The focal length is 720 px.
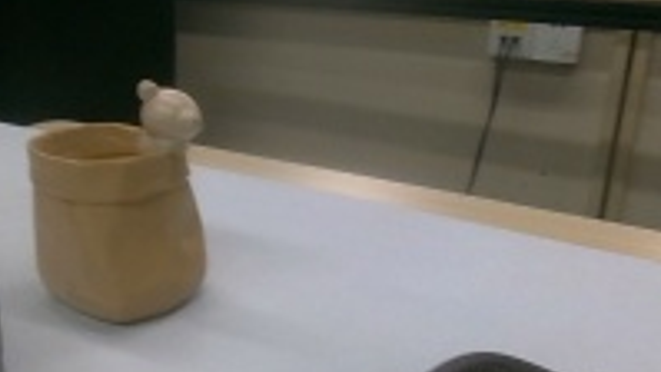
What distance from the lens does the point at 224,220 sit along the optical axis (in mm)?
447

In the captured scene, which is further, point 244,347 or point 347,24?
point 347,24

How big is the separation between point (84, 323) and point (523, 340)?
0.199m

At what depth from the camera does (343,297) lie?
35.8 cm

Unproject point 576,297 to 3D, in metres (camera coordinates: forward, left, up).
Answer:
(0.363, -0.120, -0.055)

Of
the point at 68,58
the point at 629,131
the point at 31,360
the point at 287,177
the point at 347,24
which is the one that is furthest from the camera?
the point at 347,24

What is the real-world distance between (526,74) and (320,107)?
0.482m

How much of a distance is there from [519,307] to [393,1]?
130.5 centimetres

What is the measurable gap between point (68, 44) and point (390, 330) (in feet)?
3.644

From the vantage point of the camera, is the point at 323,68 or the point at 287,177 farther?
the point at 323,68

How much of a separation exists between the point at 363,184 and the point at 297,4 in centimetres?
117.7

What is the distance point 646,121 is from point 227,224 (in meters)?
1.205

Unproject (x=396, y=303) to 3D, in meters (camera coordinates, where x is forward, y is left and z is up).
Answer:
(0.352, -0.032, -0.058)

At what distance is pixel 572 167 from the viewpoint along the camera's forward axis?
151.8 cm

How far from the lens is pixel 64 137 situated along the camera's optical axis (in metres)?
0.358

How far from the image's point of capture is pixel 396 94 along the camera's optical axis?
1.641 metres

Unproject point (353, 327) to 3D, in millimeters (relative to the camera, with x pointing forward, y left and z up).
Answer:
(330, -10, -65)

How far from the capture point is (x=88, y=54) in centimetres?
130.3

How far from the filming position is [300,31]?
1.702 meters

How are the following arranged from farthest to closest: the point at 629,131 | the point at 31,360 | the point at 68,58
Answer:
the point at 629,131 > the point at 68,58 > the point at 31,360

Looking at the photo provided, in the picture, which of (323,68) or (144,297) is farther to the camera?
(323,68)

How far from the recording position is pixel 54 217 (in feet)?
1.045

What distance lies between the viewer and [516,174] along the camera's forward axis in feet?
5.160
